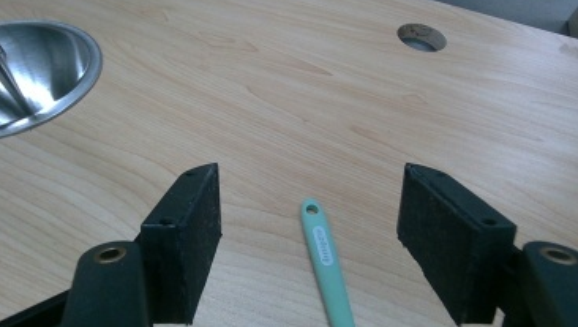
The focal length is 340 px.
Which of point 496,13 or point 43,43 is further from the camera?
point 496,13

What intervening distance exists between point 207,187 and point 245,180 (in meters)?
0.137

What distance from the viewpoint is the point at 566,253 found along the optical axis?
0.217 ft

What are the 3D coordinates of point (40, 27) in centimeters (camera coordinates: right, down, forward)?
(-22.3, -12.2, 30.1)

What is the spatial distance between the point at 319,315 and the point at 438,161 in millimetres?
142

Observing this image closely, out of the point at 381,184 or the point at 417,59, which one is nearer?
the point at 381,184

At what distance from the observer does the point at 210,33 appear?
12.75 inches

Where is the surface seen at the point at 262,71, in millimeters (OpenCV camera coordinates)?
(-22, -79, 296)

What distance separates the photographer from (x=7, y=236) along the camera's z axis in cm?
19.0

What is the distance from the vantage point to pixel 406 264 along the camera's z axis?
7.91 inches

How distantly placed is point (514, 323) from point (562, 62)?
1.233 ft

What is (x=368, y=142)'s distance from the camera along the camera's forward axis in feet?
0.840

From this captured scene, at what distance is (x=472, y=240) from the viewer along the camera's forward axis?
7.0 cm

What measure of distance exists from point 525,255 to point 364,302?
0.435 feet

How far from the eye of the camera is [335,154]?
247 mm

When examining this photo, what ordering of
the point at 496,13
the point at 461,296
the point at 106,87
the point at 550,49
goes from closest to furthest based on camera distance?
the point at 461,296 → the point at 106,87 → the point at 550,49 → the point at 496,13

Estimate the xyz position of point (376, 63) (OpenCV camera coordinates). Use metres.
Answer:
(0.080, -0.091, 0.315)

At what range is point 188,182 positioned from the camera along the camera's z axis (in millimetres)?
88

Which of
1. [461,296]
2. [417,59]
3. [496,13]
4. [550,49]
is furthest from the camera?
[496,13]

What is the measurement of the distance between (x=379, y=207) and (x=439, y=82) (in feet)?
0.494

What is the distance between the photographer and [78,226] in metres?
0.198

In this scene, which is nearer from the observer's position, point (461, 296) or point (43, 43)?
point (461, 296)

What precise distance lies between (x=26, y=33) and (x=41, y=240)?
208 millimetres
